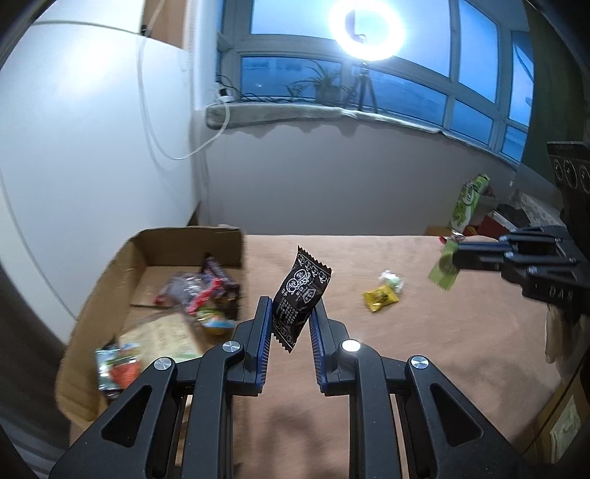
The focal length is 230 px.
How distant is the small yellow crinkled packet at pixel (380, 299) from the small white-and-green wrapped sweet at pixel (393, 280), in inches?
About 1.6 inches

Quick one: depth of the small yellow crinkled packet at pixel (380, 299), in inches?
About 10.5 inches

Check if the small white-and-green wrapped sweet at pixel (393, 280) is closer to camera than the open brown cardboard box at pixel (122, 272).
No

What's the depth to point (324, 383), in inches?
About 2.6 inches

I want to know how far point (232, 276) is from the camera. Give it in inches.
About 11.5 inches

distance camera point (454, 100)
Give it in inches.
About 45.3 inches

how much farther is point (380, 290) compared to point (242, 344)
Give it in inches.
About 7.7 inches

